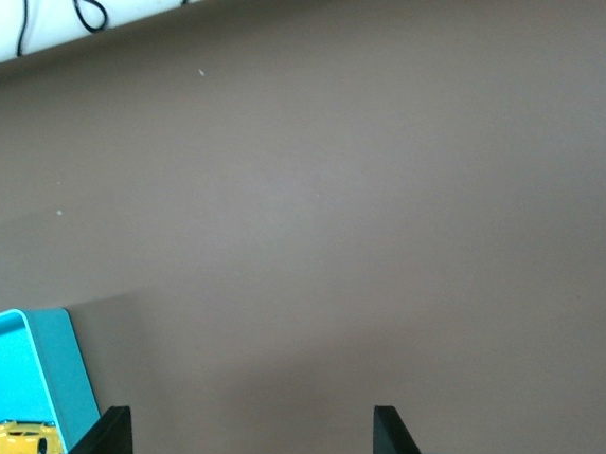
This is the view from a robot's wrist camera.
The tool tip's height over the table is 40.3cm.
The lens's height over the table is 56.6cm.
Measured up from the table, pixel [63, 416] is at 8.8cm.
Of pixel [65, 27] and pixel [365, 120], pixel [365, 120] is lower.
